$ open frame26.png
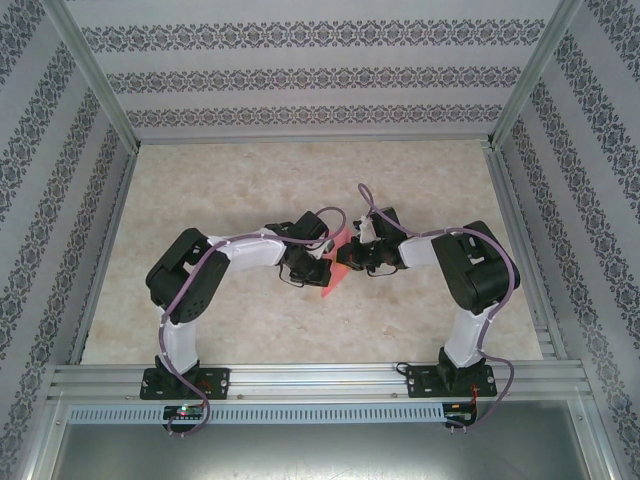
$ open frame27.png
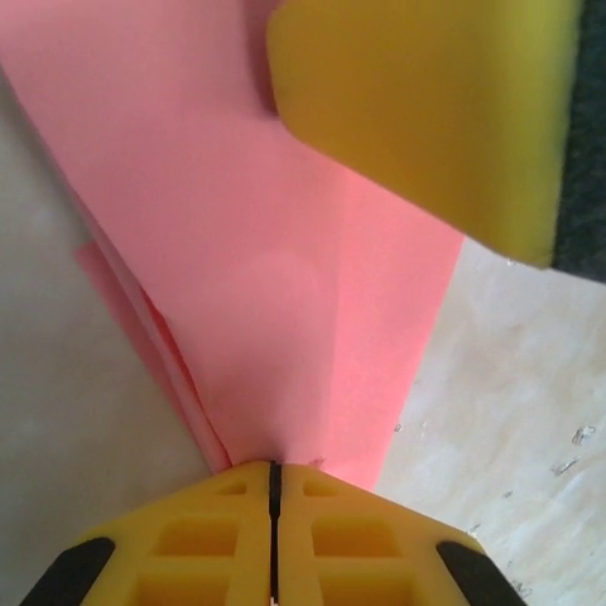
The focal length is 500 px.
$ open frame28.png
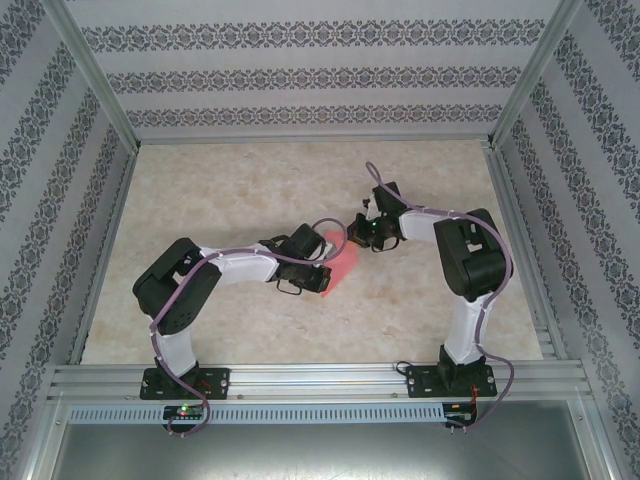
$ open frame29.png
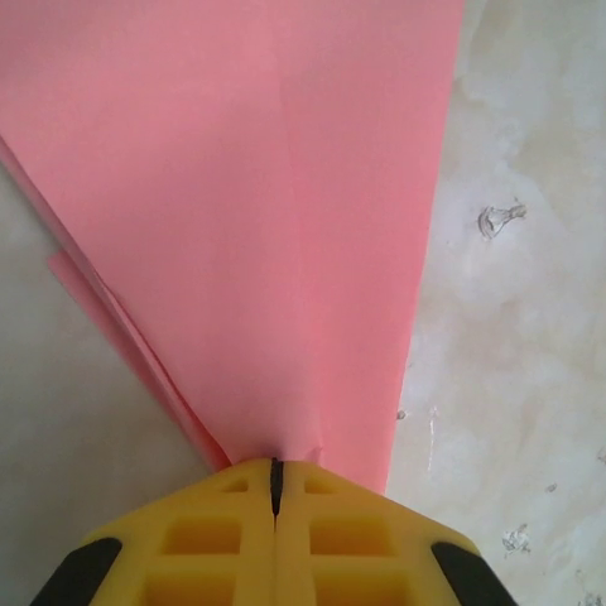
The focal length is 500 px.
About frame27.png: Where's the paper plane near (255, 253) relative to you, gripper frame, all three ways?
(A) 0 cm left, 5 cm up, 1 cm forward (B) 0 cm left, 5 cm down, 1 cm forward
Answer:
A
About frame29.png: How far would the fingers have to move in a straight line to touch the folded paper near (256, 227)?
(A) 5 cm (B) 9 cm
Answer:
A
